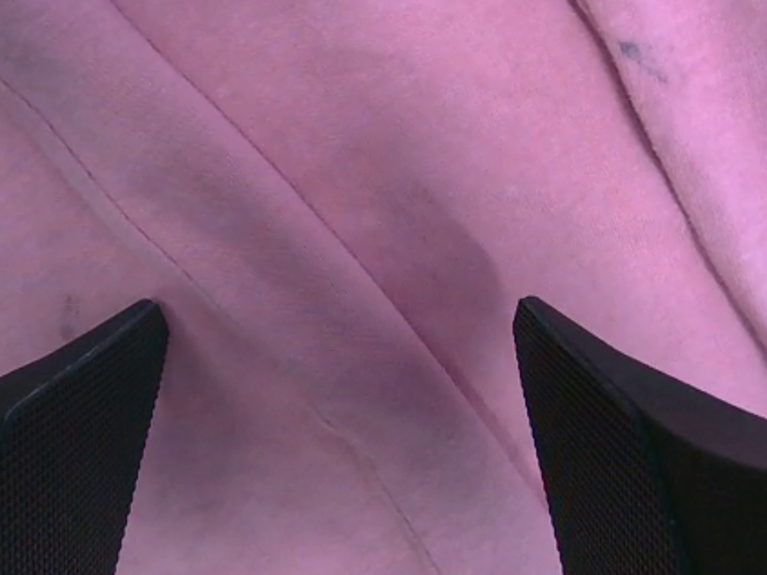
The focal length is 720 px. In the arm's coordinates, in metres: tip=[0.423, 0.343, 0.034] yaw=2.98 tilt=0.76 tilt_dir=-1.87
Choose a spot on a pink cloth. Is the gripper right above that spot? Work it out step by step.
Pink cloth: at (340, 66)
Where the gripper would land: (335, 311)
Gap right in the image: about 0.002 m
Gap up in the image: about 0.051 m
Image right, in the arm's axes = (cos(yaw), sin(yaw)) = (cos(2.98), sin(2.98)) = (-0.987, 0.161)
Image up, in the arm's axes = (-sin(yaw), cos(yaw)) = (-0.161, -0.987)
Move = gap right * image right + gap up * image up = 0.002 * (-0.987, 0.161) + 0.051 * (-0.161, -0.987) = (-0.010, -0.050) m
Goal = tip + move = (0.423, 0.343) + (-0.010, -0.050) = (0.413, 0.293) m
Length of the move = sqrt((-0.010)^2 + (-0.050)^2) = 0.051 m
Lined up (within 0.02 m)? 0.051 >= 0.02, so no
